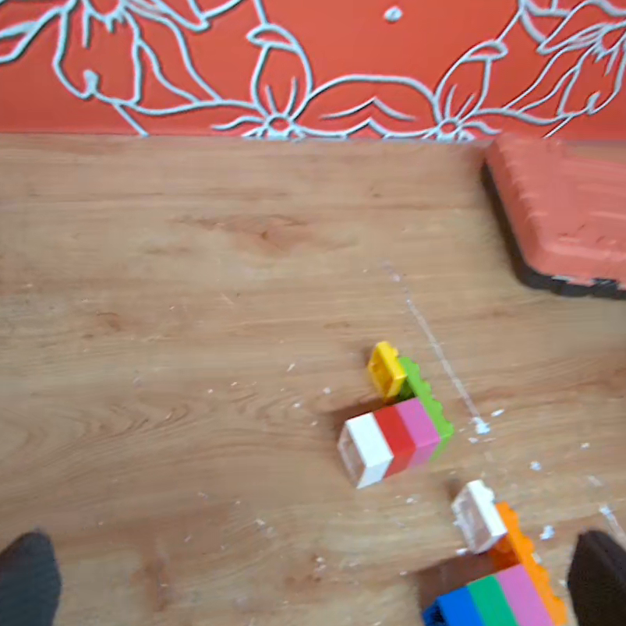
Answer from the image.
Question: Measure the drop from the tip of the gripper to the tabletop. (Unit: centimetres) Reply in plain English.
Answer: I'd estimate 23.4 cm.

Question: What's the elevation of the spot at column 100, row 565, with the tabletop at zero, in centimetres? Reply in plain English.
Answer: It's 0.0 cm up.

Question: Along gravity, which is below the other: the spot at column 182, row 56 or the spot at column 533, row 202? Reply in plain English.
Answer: It's the spot at column 533, row 202.

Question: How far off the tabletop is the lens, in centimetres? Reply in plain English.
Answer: It's 33.5 cm up.

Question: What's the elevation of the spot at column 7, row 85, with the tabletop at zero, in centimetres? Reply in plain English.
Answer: It's 5.0 cm up.

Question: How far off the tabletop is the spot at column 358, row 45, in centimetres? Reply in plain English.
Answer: It's 9.5 cm up.

